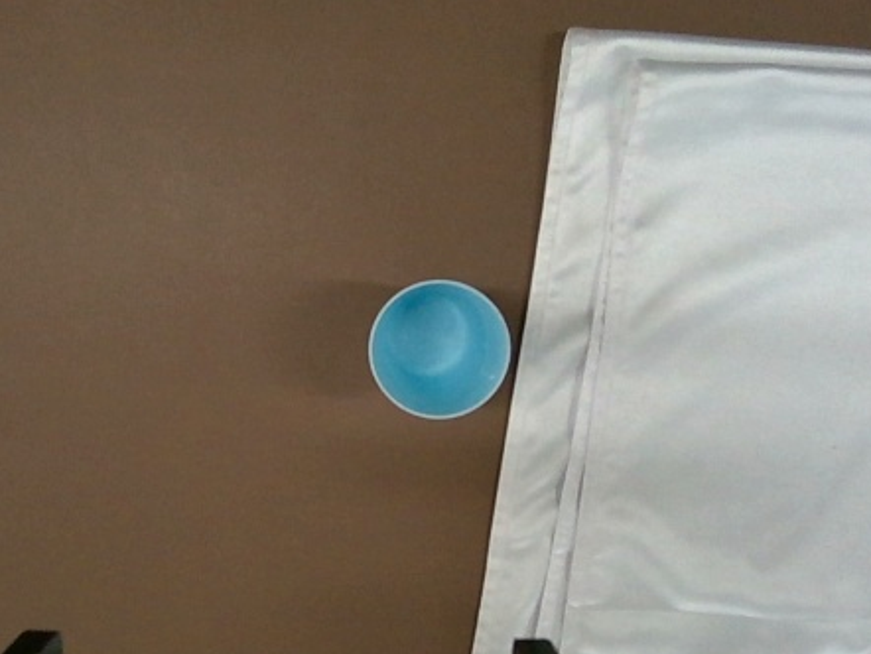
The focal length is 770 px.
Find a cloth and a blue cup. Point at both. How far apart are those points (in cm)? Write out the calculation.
Cloth: at (728, 519), depth ~ 50.8 cm
Blue cup: at (438, 337), depth ~ 49.6 cm
Gap across the image ~ 23.0 cm
Depth gap = 50.8 - 49.6 = 1.2 cm
Distance = sqrt(gap across the image**2 + depth gap**2) = sqrt(23.0**2 + 1.2**2) = 23.0 cm
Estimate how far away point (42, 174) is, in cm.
49.0
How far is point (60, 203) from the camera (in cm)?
49.3
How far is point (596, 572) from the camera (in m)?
0.517
